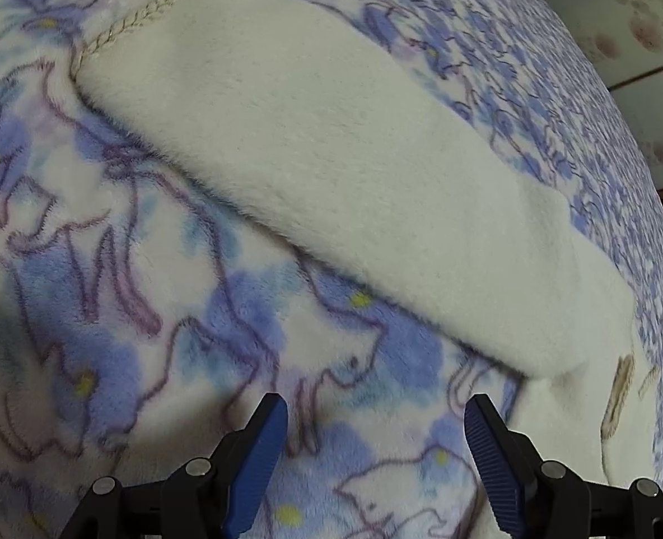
Please report the distance between the lens and the spot at x=498, y=91.
A. 5.7 cm
B. 18.0 cm
C. 10.1 cm
D. 32.0 cm
D
Please report the distance between the lens and the spot at x=132, y=82.
A. 20.7 cm
B. 49.0 cm
C. 31.9 cm
D. 13.5 cm
D
Please report the distance between the lens and the spot at x=323, y=325.
A. 7.3 cm
B. 15.9 cm
C. 1.5 cm
D. 3.4 cm
B
Please report the distance between the lens and the spot at x=428, y=205.
A. 12.3 cm
B. 20.1 cm
B
Please report the distance between the lens and the spot at x=416, y=469.
A. 8.5 cm
B. 15.8 cm
B
Please report the distance between the lens and the spot at x=534, y=324.
A. 12.1 cm
B. 21.5 cm
C. 38.4 cm
D. 68.6 cm
B
Say the depth of the spot at x=514, y=258.
A. 46.0 cm
B. 22.8 cm
B
What's the distance between the spot at x=132, y=82 and the spot at x=498, y=91?
A. 66.8 cm
B. 237.6 cm
C. 35.4 cm
D. 126.0 cm
C
